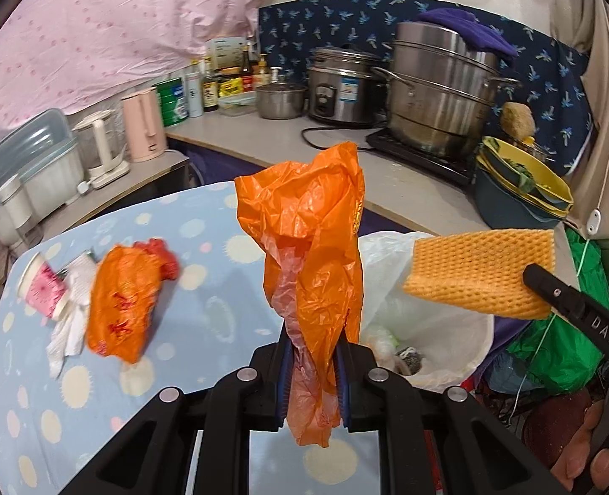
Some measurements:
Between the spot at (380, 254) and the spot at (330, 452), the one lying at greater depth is the spot at (380, 254).
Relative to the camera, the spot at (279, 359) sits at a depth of 84 mm.
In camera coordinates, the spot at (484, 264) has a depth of 171 mm.
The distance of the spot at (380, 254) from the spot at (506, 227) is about 274 mm.
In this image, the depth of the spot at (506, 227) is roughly 386 mm.
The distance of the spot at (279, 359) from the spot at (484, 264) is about 177 mm.
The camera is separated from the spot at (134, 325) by 247 mm.
